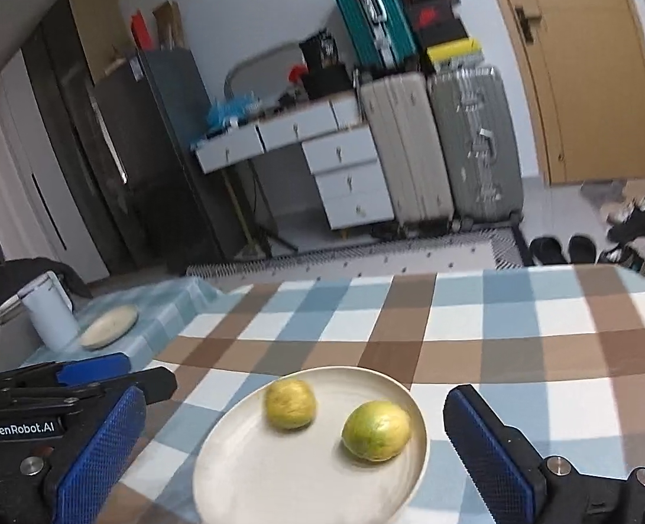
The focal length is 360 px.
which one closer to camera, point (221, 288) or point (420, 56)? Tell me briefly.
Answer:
Point (420, 56), by the look of it.
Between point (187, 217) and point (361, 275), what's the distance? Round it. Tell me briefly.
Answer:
Approximately 1.2 m.
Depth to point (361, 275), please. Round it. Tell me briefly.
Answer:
Its depth is about 1.6 m.
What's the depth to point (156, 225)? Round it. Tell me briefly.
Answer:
About 2.3 m from the camera.
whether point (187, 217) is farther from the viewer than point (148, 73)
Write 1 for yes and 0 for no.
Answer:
1
